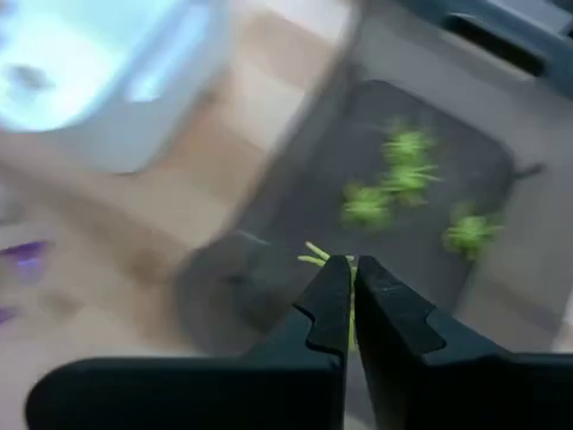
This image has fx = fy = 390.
depth of point x=214, y=226
Options: 50 cm | 23 cm | 107 cm | 11 cm
23 cm

Which is closer to the camera if you compare point x=400, y=24 and point x=130, y=376?
Options: point x=130, y=376 | point x=400, y=24
point x=130, y=376

How far do you reckon point x=517, y=208 is from point x=214, y=226?
Options: 2 cm | 9 cm | 4 cm | 18 cm
18 cm

What's the camera depth reading for point x=517, y=208?
Options: 11 cm | 22 cm
22 cm

How much distance separates the camera from point x=245, y=51?
Options: 26 cm | 8 cm | 14 cm | 4 cm
26 cm

Compute the depth of point x=109, y=210 in camera coordinates.
Options: 33 cm | 24 cm
24 cm

